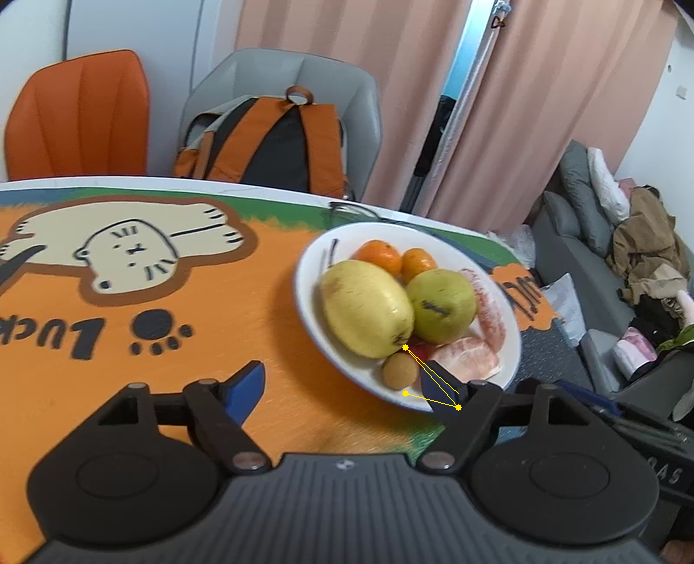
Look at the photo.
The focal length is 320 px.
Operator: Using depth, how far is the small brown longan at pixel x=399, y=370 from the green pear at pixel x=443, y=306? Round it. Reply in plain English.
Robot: That's roughly 0.05 m.
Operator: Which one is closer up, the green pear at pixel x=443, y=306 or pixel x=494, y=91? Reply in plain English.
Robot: The green pear at pixel x=443, y=306 is in front.
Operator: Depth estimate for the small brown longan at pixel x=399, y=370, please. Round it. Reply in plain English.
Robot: 0.22 m, roughly.
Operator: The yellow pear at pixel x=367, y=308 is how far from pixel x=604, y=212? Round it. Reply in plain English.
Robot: Close to 2.02 m.
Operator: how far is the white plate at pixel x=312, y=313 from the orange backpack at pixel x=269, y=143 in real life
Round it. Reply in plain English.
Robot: About 0.48 m.
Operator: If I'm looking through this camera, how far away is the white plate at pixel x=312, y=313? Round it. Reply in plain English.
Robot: Approximately 0.23 m.
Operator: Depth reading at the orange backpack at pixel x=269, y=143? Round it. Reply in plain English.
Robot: I'd estimate 0.58 m.
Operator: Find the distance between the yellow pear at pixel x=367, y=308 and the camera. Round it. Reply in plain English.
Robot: 0.21 m, roughly.
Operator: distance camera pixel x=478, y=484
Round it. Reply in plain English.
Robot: Roughly 0.05 m.
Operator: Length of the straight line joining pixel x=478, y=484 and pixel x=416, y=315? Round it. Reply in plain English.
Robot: They're about 0.19 m apart.
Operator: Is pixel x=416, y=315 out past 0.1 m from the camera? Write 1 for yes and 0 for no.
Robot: 1
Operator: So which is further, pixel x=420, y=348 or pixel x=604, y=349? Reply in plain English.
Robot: I think pixel x=604, y=349.
